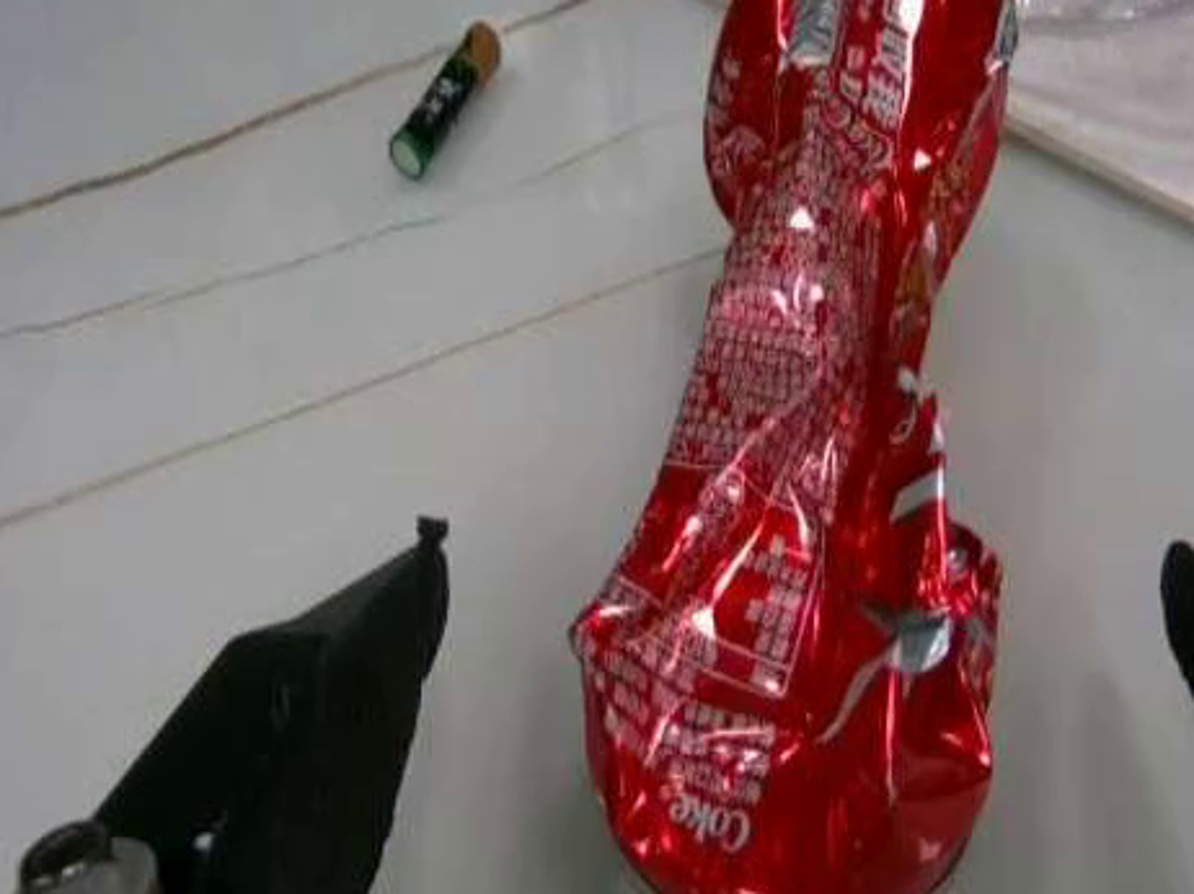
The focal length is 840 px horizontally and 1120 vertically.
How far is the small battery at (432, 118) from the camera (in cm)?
20.8
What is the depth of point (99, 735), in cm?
14.7
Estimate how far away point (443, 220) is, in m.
0.21
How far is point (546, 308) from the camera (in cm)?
18.8
